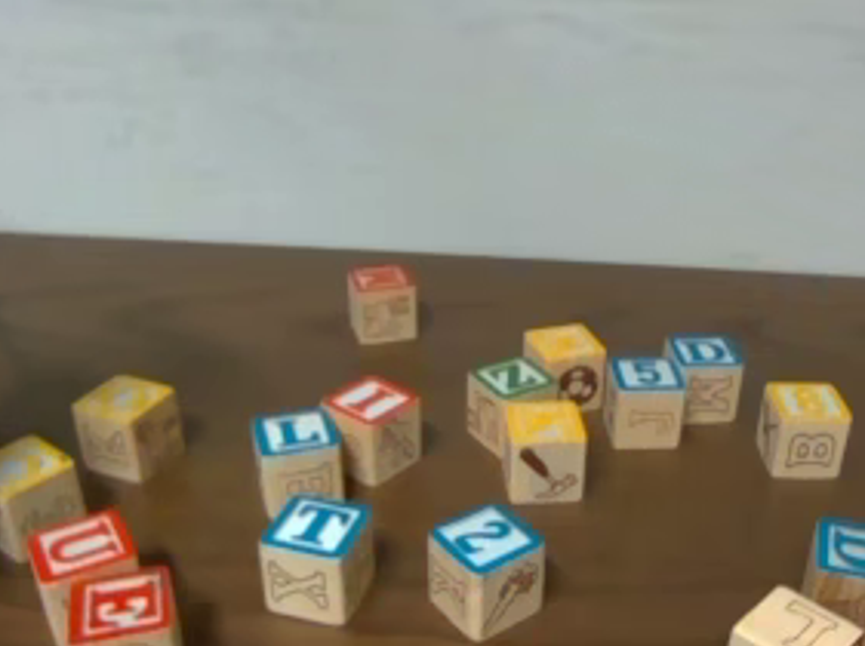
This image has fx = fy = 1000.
If a vertical crop line were drawn between the red-lettered cube near (84,552) and the cow cube near (318,546), which side, left or right, should you keep to retain the red-lettered cube near (84,552)?
A) left
B) right
Answer: A) left
If the cow cube near (318,546) and the red-lettered cube near (84,552) exchange spots in this image, where does the cow cube near (318,546) sit relative to the red-lettered cube near (84,552), right or left?
A) left
B) right
Answer: A) left
